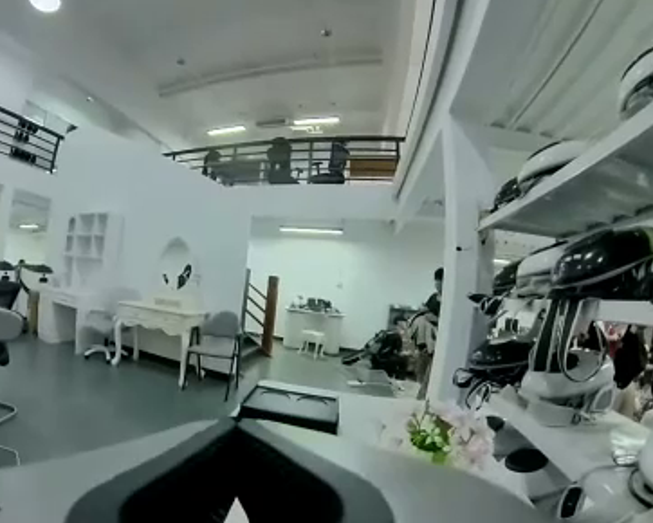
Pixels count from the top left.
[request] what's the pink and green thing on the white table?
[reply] a bunch of flowers
[request] Which sits in front relative to the camera, pixel (460, 107) or pixel (55, 309)?
[reply] Pixel (460, 107).
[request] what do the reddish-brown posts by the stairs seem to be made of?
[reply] they look like they're made of wood.
[request] Compare pixel (368, 406) with pixel (107, 186): which one is closer to the camera?
[reply] Pixel (368, 406).
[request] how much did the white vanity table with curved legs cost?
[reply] can't tell from the photo
[request] what is distance of the box at (287, 406) to the camera
Roughly is fine.
[reply] 63 cm.
